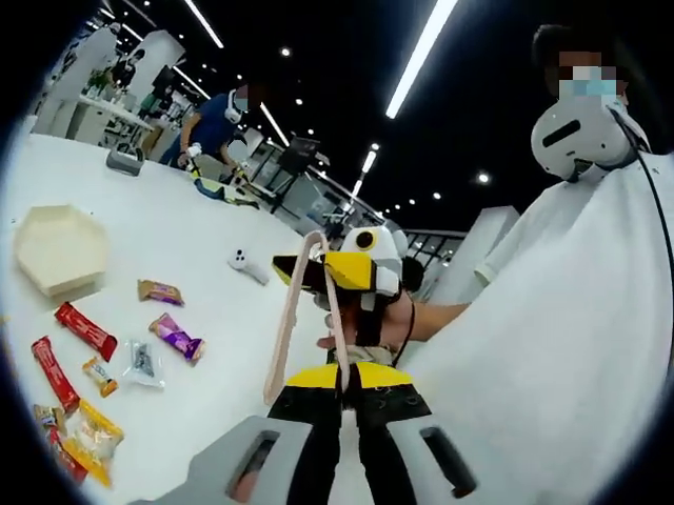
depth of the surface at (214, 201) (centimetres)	98.9
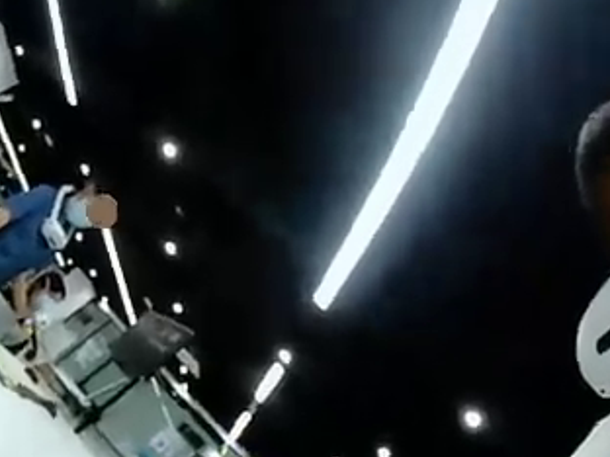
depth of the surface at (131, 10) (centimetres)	296.8
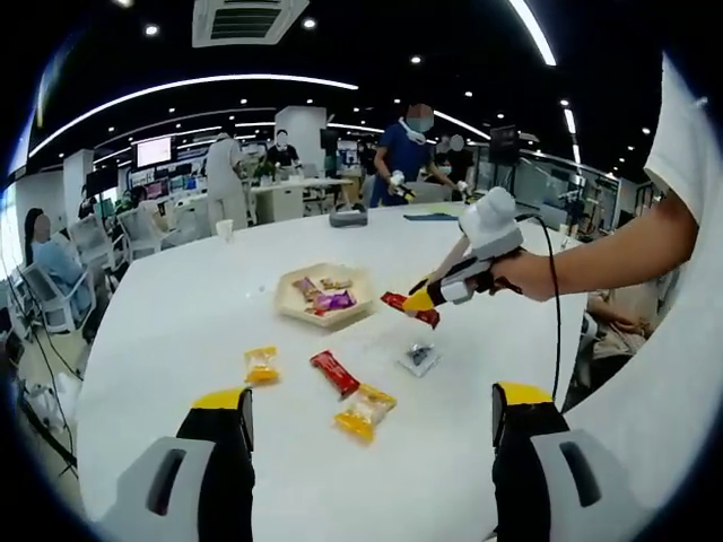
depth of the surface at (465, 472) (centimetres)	18.2
